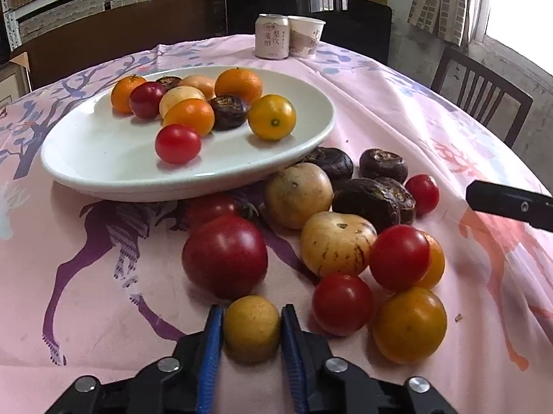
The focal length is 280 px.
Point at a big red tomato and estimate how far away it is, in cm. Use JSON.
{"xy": [224, 255], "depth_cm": 11.4}
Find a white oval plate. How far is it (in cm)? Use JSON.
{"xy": [98, 162], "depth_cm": 19.2}
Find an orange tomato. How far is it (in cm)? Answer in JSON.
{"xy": [409, 324], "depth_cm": 9.8}
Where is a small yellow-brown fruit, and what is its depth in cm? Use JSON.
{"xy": [252, 327], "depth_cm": 10.7}
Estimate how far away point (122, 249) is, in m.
0.156
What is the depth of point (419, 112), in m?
0.299
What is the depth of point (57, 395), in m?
0.098
